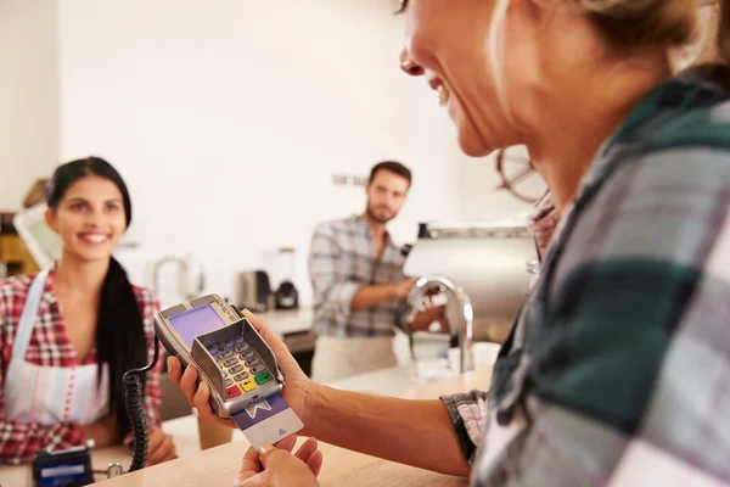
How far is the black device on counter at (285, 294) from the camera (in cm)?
411.3
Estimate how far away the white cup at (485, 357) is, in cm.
182.5
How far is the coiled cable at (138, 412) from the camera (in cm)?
108.9
